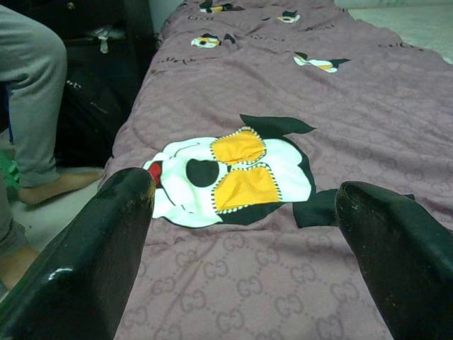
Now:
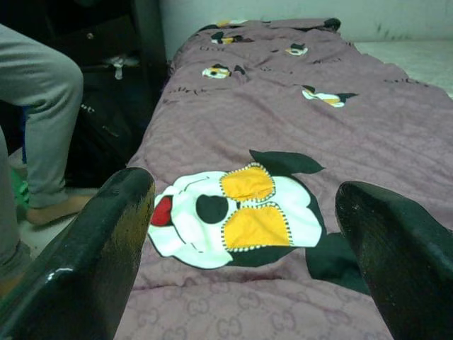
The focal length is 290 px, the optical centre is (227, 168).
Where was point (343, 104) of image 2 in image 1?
[336, 69]
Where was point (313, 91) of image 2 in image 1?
[306, 58]
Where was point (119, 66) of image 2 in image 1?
[104, 38]
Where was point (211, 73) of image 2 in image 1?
[200, 42]
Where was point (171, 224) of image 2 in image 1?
[161, 187]
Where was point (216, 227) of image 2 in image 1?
[206, 190]
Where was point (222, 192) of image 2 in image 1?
[213, 156]
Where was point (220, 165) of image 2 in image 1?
[210, 131]
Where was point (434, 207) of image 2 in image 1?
[426, 164]
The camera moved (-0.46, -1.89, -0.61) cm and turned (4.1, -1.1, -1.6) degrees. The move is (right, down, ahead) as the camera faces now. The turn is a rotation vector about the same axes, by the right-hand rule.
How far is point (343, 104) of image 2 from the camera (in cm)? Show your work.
Match in image 1: (336, 69)
Lens distortion: small
Without the rotation = (336, 69) rotated by (-4.1, 1.1, 1.6) degrees = (342, 94)
Parallax in y = 94 - 104 = -10 px
Pixels from centre = 94 - 168 = -74 px
Depth = (focal length * move down - pixels from centre * move ahead) / parallax = (290 * (-1.89) - (-74) * (-0.61)) / (-10) = (-548.1 - 45.14) / (-10) = -593.24 / (-10) = 59.3 cm
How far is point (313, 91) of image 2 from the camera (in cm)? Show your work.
Match in image 1: (306, 58)
Lens distortion: small
Without the rotation = (306, 58) rotated by (-4.1, 1.1, 1.6) degrees = (313, 83)
Parallax in y = 83 - 91 = -8 px, too small to triangulate
Estimated depth: about 66.7 cm
